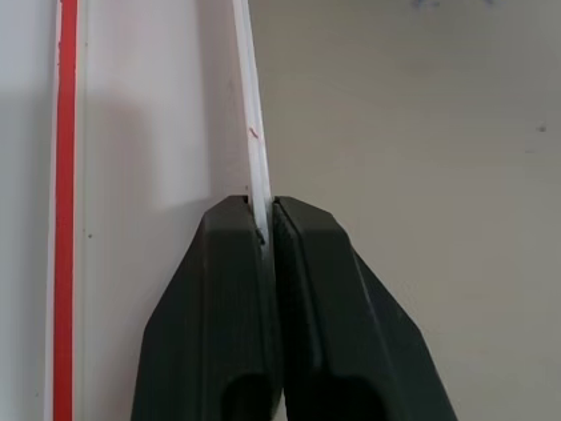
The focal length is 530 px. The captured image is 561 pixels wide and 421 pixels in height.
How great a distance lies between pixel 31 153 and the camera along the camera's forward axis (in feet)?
0.355

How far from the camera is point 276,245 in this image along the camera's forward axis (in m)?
0.084

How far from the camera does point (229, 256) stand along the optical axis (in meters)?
0.072

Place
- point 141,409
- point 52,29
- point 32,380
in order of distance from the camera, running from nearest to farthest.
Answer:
1. point 141,409
2. point 32,380
3. point 52,29

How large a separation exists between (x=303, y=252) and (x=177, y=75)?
0.062 metres

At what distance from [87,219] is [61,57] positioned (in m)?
0.040

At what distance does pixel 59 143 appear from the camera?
0.110m

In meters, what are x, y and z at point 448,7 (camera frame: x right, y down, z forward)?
(0.042, -0.051, 0.132)

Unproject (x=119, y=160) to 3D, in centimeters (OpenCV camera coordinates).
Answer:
(-3.5, -1.1, 11.0)

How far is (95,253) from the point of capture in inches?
4.05

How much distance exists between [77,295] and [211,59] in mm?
59

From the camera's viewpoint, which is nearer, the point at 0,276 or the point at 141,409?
the point at 141,409

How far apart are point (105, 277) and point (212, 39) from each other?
0.194 feet

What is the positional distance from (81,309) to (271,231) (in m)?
0.041

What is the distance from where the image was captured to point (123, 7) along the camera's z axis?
12.1cm

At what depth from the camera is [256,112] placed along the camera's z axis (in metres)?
0.096

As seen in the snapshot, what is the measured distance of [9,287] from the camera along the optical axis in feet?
0.326

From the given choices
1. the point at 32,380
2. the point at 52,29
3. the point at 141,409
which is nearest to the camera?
the point at 141,409

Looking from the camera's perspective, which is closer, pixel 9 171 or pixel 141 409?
pixel 141 409

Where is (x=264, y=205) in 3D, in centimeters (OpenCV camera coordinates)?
(-0.3, -0.1, 8.8)

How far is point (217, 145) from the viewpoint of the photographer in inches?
4.40

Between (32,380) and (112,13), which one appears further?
(112,13)

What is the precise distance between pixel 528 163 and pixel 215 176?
68 millimetres
